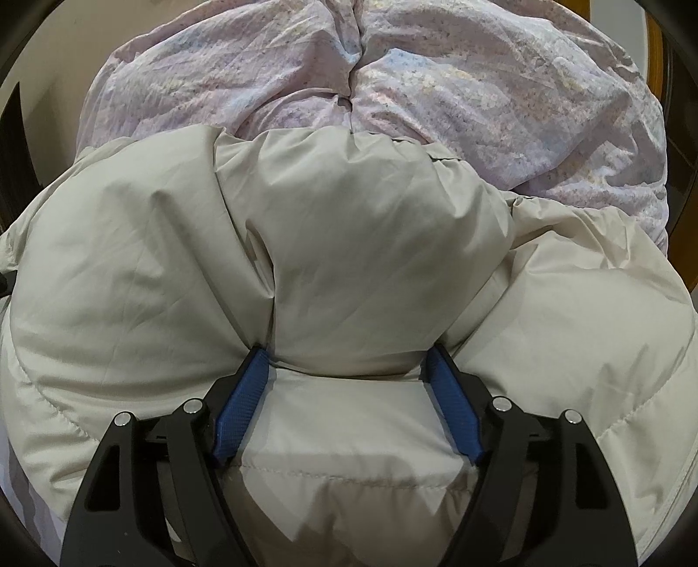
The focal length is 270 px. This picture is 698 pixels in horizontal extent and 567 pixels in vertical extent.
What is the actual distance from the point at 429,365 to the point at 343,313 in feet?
0.145

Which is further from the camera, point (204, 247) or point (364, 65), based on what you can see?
point (364, 65)

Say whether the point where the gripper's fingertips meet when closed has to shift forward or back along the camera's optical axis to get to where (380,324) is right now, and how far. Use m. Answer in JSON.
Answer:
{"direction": "back", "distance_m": 0.023}

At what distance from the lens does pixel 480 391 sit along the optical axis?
78mm

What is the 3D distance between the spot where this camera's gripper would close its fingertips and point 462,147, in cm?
24.3

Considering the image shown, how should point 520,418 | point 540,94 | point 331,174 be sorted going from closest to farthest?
point 520,418
point 331,174
point 540,94

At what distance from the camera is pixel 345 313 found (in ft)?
0.344

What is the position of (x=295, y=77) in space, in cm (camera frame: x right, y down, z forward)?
(-6.2, -24.4, 24.4)

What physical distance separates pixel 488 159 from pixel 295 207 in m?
0.251

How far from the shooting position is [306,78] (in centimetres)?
25.0

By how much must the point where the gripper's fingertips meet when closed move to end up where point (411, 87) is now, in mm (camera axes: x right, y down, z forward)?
(66, -243, 92)

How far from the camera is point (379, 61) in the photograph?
23.1 cm

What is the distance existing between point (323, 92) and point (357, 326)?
0.302m

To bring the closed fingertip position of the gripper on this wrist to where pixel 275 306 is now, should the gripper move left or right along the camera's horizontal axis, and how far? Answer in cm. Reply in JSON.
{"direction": "left", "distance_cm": 3.0}

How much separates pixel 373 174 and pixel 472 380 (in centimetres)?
8.2

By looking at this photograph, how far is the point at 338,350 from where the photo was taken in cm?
10.8

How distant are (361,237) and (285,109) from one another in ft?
0.829

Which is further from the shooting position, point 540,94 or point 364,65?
point 364,65

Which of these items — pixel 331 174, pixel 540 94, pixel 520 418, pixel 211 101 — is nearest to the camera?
pixel 520 418

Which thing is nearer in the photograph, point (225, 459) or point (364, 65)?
point (225, 459)

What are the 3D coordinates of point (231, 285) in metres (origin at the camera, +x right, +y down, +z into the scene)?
(-0.046, 0.000, 0.099)

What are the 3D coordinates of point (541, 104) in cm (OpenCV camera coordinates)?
(21.7, -20.1, 18.9)

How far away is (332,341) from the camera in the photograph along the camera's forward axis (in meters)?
0.107

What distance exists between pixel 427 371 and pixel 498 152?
0.257 m

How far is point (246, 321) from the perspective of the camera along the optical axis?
0.107m

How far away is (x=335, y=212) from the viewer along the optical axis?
0.303 feet

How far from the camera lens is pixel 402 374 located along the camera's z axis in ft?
0.387
